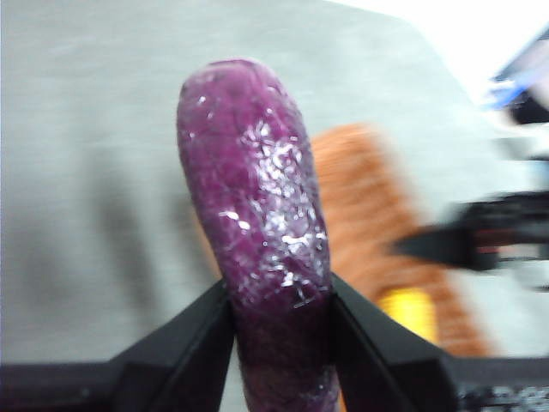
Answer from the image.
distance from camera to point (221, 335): 11 centimeters
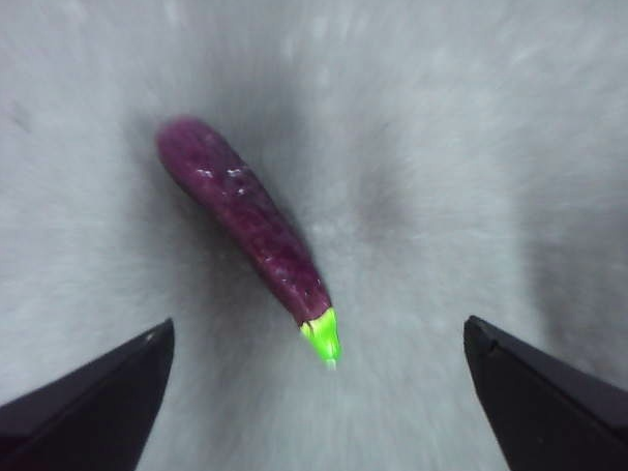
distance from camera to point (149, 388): 11 centimeters
